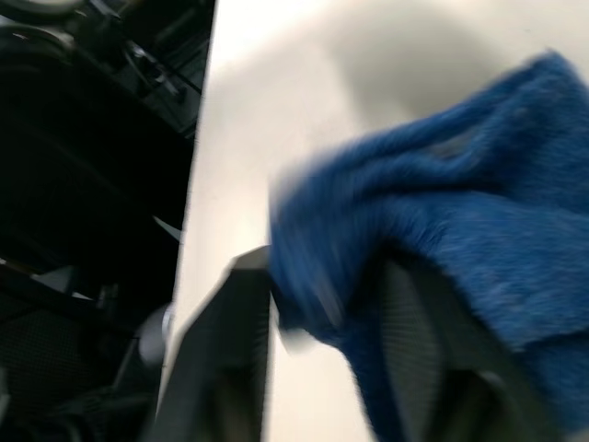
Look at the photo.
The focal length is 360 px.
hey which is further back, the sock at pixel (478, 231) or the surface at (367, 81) the surface at (367, 81)
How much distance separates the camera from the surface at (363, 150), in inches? 3.4 inches
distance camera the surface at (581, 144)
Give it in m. 0.082 meters
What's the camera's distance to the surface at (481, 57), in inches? 6.1 inches
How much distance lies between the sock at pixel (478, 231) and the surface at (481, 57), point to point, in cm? 12.1 centimeters
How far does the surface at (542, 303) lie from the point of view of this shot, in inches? 2.4 inches
